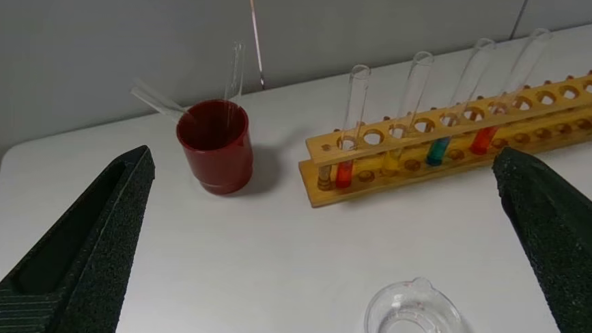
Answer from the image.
the depth at point (x=287, y=46)?
Answer: 62 cm.
Say the depth of point (x=63, y=63).
Answer: 55 cm.
If you stretched a string from point (x=287, y=46) straight to point (x=293, y=233), how long would it be?
Answer: 27 cm.
